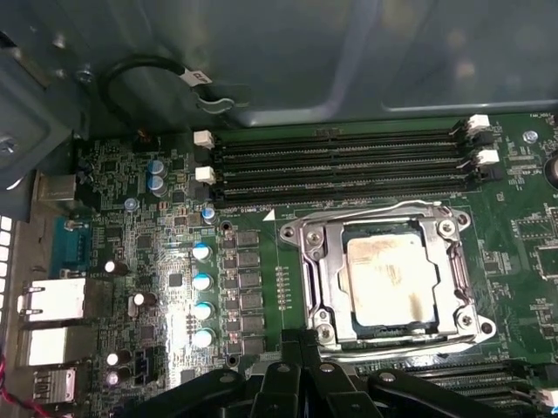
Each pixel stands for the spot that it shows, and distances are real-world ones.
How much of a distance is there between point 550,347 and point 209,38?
0.706 feet

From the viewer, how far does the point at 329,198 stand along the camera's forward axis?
0.612 feet

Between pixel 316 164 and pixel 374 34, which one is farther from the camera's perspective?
pixel 316 164

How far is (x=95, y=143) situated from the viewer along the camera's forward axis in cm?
19.3

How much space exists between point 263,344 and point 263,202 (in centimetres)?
7.1

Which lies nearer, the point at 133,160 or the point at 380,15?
the point at 380,15

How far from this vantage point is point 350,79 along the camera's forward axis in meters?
0.168

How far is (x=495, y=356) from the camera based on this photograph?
0.168 metres

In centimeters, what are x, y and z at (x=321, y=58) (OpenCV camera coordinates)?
(2.0, -6.9, 15.4)

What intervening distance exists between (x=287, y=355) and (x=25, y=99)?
130 millimetres

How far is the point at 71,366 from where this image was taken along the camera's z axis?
0.486 feet

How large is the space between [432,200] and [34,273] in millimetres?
198

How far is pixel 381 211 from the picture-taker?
0.184 meters

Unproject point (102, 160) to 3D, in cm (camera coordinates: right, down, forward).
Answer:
(-9.6, -2.9, 19.0)

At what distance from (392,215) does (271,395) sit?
0.120 m

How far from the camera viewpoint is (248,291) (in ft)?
0.555

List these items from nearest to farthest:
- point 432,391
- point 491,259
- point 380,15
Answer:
point 432,391, point 380,15, point 491,259

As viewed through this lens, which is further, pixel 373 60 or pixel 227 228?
pixel 227 228

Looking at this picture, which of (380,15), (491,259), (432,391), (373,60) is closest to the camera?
(432,391)

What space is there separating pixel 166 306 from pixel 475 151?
0.179 metres

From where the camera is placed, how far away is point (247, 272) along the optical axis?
172 millimetres

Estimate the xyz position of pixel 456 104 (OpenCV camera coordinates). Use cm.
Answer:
(10.2, -6.2, 19.5)

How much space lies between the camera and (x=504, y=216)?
187 millimetres
